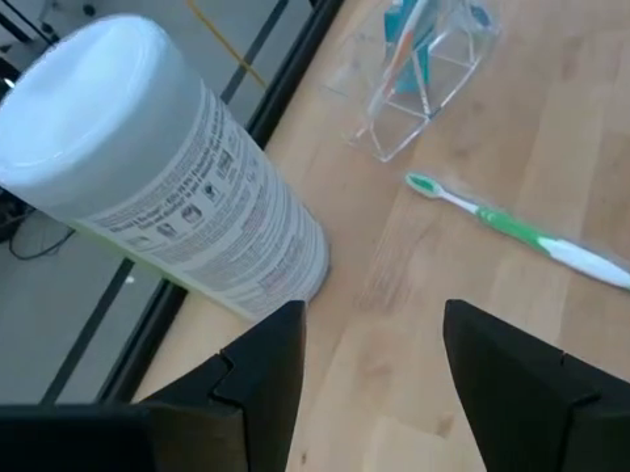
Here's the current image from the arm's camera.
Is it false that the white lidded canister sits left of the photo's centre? no
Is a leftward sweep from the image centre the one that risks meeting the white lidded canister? yes
